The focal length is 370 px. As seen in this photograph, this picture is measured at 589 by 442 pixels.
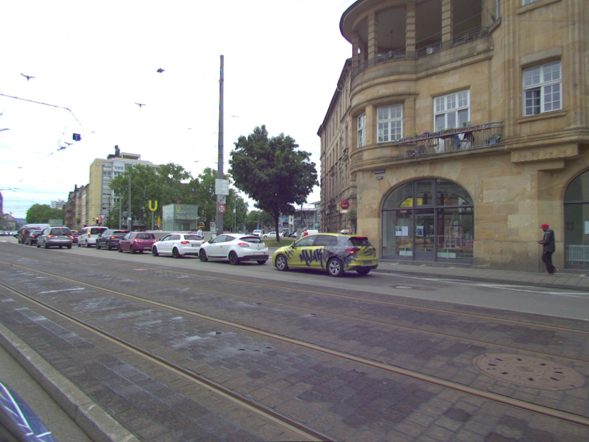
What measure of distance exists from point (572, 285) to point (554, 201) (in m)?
3.97

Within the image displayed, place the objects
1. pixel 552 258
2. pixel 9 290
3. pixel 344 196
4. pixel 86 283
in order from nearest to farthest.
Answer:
pixel 9 290, pixel 86 283, pixel 552 258, pixel 344 196

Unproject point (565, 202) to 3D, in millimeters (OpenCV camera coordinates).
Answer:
(9756, -632, 12931)

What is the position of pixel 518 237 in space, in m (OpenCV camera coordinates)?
(8.34, 0.58, 13.40)

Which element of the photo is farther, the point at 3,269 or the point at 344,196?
the point at 344,196

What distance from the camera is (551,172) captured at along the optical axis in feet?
42.7

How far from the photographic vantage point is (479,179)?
14.4 meters

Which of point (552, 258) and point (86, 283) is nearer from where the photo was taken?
point (86, 283)

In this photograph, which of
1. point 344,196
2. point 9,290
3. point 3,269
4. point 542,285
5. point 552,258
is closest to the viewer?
point 9,290

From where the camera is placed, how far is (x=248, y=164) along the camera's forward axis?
109 feet

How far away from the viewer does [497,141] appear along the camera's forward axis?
13.8m

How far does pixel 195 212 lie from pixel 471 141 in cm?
3360

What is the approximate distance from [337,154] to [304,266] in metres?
27.8

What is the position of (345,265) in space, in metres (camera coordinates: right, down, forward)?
(1.62, 1.39, 11.68)

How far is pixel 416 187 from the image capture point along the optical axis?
66.7 ft

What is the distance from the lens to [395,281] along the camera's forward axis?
11.0m

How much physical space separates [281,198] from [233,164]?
18.1ft

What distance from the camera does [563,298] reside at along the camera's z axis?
8260 millimetres

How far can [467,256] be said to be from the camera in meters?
17.2

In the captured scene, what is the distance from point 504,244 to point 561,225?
6.42ft

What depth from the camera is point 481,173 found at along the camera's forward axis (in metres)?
14.3

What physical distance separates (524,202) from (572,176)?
1.71 meters

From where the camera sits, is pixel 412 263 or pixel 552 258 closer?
pixel 552 258
